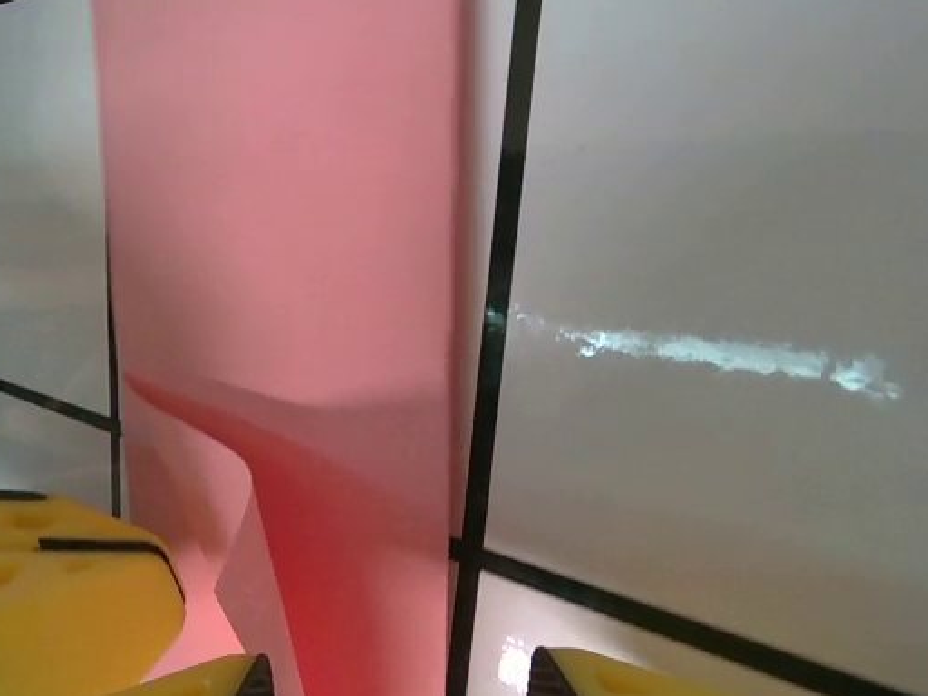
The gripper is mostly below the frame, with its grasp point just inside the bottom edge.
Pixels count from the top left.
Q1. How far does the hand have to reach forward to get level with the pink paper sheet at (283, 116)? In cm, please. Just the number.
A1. 6.6

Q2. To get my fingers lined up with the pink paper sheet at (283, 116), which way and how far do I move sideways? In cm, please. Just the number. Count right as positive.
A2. -2.0

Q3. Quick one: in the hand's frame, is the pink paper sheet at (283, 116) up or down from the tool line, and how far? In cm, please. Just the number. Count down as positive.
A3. -6.5

